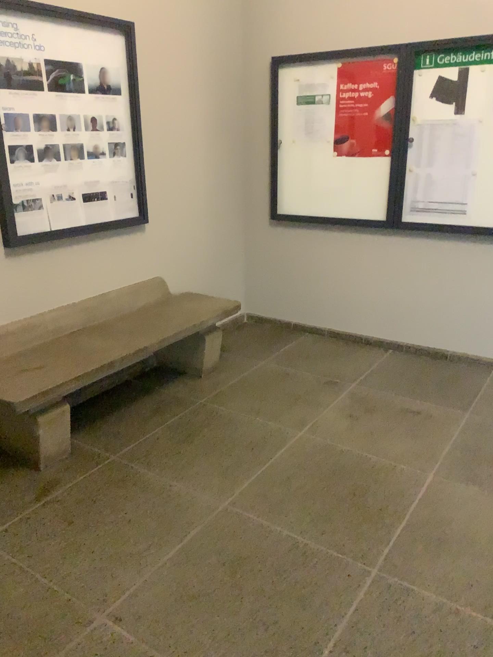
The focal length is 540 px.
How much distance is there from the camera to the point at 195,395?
3297 mm

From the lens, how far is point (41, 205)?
2.82m

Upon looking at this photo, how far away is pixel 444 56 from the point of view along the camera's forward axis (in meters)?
3.25

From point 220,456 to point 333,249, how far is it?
1.95m

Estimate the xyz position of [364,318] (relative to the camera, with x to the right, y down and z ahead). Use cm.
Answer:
(88, -2, 402)

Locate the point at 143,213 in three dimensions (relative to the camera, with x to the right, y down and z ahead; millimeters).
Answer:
(-633, -675, 3393)

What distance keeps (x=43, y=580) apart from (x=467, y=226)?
3006 millimetres

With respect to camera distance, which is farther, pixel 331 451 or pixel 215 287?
pixel 215 287

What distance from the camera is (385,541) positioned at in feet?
6.86

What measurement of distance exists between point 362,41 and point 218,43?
100 centimetres

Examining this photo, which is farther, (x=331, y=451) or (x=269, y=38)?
(x=269, y=38)

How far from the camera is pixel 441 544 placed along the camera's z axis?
82.0 inches

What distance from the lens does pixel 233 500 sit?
235cm

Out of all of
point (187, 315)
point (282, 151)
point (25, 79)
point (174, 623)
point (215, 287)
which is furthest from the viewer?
point (215, 287)

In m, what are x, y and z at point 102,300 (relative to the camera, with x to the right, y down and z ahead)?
(-0.86, -0.13, 3.28)

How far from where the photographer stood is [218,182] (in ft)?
13.5

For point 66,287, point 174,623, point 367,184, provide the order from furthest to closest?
1. point 367,184
2. point 66,287
3. point 174,623

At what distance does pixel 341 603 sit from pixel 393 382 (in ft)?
5.88

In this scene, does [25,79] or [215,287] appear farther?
[215,287]

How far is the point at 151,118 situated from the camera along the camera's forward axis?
3330 millimetres

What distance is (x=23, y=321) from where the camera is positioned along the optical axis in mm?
2869

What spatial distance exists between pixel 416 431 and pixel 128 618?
172 cm

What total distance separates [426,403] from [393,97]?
1.94m
